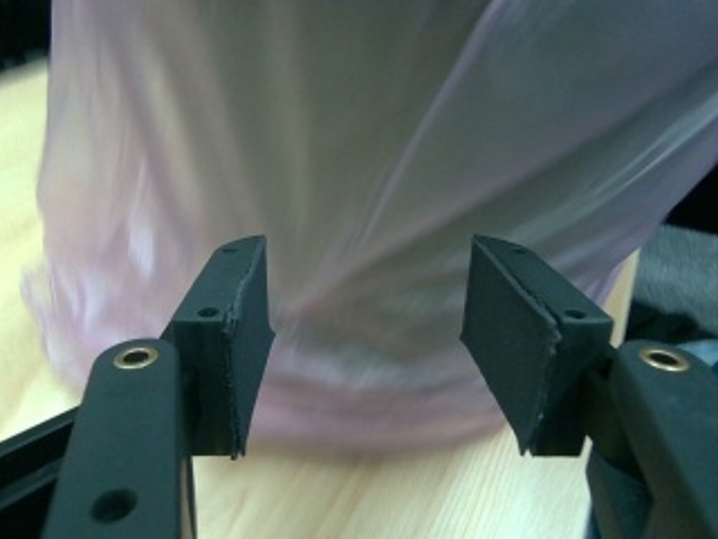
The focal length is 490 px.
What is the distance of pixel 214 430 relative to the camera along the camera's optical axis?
80 millimetres

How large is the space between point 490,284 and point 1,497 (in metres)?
0.09

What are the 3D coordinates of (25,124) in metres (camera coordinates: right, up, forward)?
(-0.300, 0.130, 0.418)

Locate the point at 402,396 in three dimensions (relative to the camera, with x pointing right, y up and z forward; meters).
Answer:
(0.019, -0.057, 0.222)

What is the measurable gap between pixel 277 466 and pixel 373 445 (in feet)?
0.14

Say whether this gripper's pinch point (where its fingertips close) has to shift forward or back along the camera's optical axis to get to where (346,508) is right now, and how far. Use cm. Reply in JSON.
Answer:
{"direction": "forward", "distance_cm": 8.8}

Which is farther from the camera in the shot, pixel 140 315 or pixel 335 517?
pixel 140 315

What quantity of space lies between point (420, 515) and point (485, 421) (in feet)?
0.18

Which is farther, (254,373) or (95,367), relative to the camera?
(254,373)

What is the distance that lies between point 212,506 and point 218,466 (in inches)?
0.68

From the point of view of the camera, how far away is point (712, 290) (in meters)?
1.21

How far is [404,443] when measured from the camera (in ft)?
0.73

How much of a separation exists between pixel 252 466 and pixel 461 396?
0.10 metres

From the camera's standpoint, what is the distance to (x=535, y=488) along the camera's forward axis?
214 millimetres

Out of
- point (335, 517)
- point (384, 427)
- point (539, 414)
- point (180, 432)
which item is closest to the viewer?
point (180, 432)

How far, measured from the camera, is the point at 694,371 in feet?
0.23

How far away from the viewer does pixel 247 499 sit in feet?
0.65

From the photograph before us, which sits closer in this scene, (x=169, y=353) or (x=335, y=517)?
(x=169, y=353)

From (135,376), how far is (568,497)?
0.675 ft

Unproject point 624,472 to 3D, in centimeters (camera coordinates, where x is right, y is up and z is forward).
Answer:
(3.7, -2.8, 6.9)

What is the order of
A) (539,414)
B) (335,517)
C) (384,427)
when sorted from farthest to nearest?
(384,427)
(335,517)
(539,414)

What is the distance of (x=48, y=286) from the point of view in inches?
10.75

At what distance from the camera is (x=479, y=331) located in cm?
10.3

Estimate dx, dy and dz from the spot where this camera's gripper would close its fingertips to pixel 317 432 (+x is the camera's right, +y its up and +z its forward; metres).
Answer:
(-0.022, -0.073, 0.111)

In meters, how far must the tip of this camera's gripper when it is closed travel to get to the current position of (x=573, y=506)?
0.16

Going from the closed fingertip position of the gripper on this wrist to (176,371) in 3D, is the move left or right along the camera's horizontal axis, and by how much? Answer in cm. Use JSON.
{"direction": "left", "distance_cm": 2.9}

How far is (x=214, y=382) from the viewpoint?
7.8 cm
